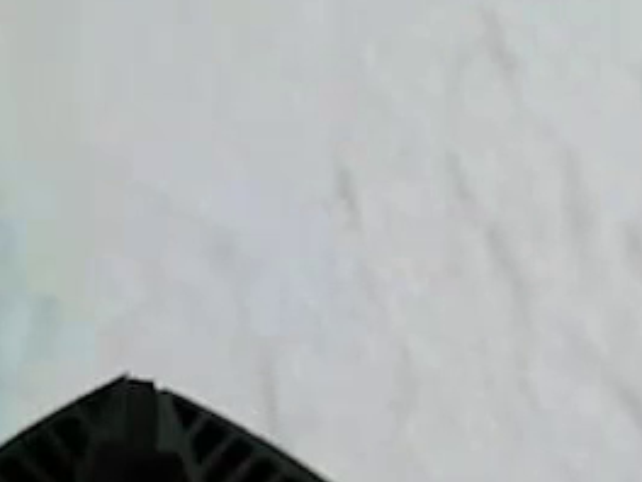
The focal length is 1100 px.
**Point (x=173, y=171) — depth, in m? Tell me briefly.**
Point (x=173, y=171) sits about 0.248 m away.

**Can you tell how far point (x=417, y=59) is from the camera, in m? Tell me briefly.**
It's roughly 0.247 m from the lens.

**Is point (x=251, y=74) less than 0.1 m away from where the picture was taken? (yes/no)**
No

**What depth would a depth sensor at the camera report for point (x=504, y=3), in m? Tell me briefly.**
0.247 m or so.

